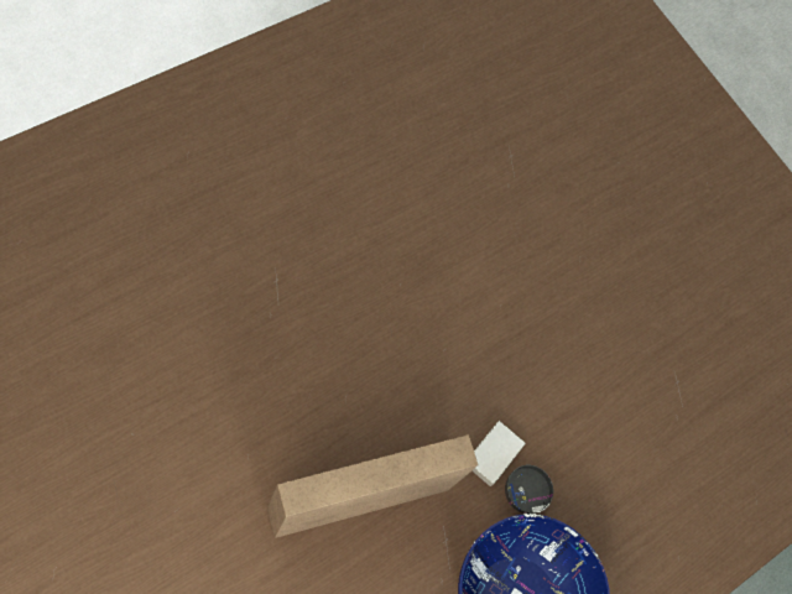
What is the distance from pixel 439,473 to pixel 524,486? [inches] 8 inches.
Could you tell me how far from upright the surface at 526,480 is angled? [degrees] 90°.
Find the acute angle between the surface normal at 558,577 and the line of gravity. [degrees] 45°.
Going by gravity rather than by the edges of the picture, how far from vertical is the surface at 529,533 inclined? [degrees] 31°.
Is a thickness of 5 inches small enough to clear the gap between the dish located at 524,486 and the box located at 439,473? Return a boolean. False
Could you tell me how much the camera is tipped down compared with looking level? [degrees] 66°.
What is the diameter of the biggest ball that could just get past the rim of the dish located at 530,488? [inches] 2 inches.
